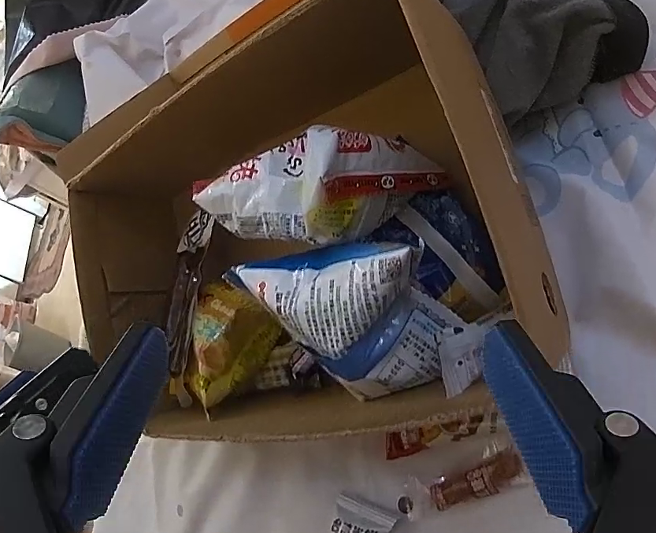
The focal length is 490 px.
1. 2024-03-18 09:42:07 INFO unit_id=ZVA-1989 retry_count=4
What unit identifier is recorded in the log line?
ZVA-1989
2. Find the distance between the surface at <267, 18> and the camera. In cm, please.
36.7 cm
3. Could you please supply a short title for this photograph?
Gripper Over a Box of Packaged Goods
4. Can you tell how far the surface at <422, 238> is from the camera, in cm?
25.0 cm
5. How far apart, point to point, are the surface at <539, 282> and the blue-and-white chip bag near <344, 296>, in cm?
8.0 cm
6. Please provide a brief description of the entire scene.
An open cardboard box containing several colorful packages rests on a pale fabric surface. A few smaller wrapped items lie outside the box near its lower edge, and assorted cloth items surround it. Two gripper fingers with blue textured pads extend into view from the lower left and lower right.
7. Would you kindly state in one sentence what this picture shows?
The picture shows a gripper with blue-padded fingers positioned at an open cardboard box filled with assorted packaged goods.
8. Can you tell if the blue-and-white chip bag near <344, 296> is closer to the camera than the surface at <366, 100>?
yes
